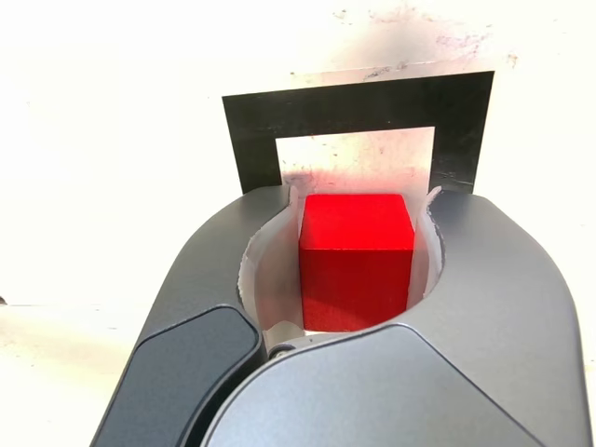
Where along the depth axis is the spot at x=339, y=68, counting from the camera? A rough figure will do. Spell it out.

five inches

What's the depth of the spot at x=159, y=169 in this frame? A rough figure will do. Spell it out.

six inches

how far between the spot at x=47, y=362 and the spot at x=339, y=68
A rough figure will do. Spell it out.

eleven inches

Where along the depth axis is the spot at x=47, y=362, counting from the camera? A rough figure will do. Spell it out.

ten inches

How far is the spot at x=243, y=43 from me, looking through this camera? A rough figure will do. Spell it out.

five inches

Let me know the depth of the spot at x=136, y=83. A rough figure will do. Spell it out.

five inches

